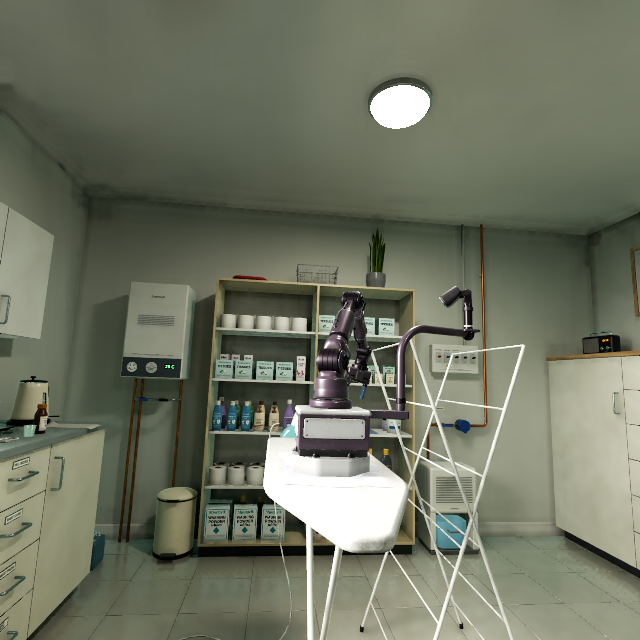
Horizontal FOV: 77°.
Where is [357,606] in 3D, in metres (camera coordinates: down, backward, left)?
(1.459, -2.039, -0.191)

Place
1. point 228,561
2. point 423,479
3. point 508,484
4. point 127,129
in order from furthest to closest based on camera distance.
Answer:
1. point 508,484
2. point 423,479
3. point 228,561
4. point 127,129

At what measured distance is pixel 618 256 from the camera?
3.180 m

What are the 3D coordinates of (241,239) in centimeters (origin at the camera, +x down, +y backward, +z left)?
(-63.4, -315.5, 61.9)

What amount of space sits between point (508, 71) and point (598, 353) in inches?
78.35

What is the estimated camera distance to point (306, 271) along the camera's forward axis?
3.178 metres

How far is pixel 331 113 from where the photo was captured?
201.2cm

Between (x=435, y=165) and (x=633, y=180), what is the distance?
129.6 centimetres

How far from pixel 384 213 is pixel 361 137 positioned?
1.043 metres

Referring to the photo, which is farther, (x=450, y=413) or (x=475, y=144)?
(x=450, y=413)

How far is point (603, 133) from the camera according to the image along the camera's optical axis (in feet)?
6.873

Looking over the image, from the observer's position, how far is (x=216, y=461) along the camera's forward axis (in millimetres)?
2884

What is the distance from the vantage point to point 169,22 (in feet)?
4.996

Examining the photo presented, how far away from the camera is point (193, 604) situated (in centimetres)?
200.6

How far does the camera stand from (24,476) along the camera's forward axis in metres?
1.515

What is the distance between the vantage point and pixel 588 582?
2377 mm

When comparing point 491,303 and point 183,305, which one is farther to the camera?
point 491,303

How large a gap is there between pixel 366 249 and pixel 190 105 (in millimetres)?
1703

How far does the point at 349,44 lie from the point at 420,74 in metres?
0.350

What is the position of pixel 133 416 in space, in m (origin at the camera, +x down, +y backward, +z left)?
(0.682, -2.828, 1.317)

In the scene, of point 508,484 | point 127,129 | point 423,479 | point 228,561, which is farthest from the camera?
point 508,484

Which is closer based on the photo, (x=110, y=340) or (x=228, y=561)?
(x=228, y=561)

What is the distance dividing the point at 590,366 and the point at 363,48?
2.550 metres
